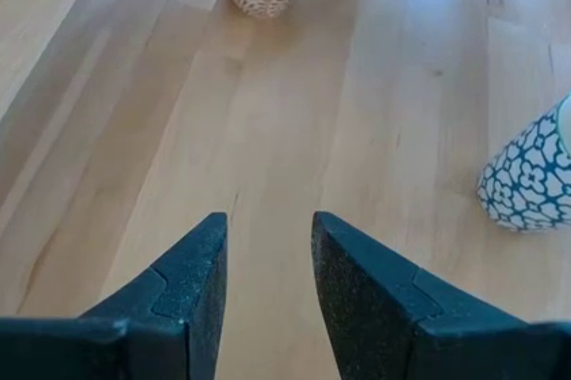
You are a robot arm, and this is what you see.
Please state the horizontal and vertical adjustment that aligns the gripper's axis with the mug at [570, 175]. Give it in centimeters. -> 21.2 right, then 5.5 down
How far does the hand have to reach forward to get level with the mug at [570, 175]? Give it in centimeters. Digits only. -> 16.3
